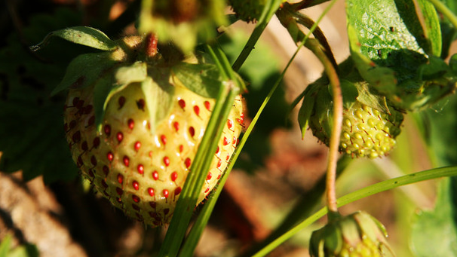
- Say whether the drooping strawberry stem @ (x=333, y=81) is located less than 7 centimeters from the camera that shot this. Write 1 for yes and 0 for no.
- 0
- Estimate depth: point (x=69, y=196). A rough figure will do. Reply in plain English.
- The depth is 14 centimeters.
- What is the depth value of the blade of grass @ (x=211, y=200)? A rough figure will do. Reply in plain English.
- 9 centimeters from the camera.
- Based on this photo, what's the distance between the green leaf @ (x=32, y=102) and the drooping strawberry stem @ (x=333, y=81)? A rough figure will do. Reply in plain English.
- I get 6 centimeters.
- What is the depth value of point (x=99, y=151)? A rough figure will do. Reply in plain English.
- Depth: 9 centimeters.
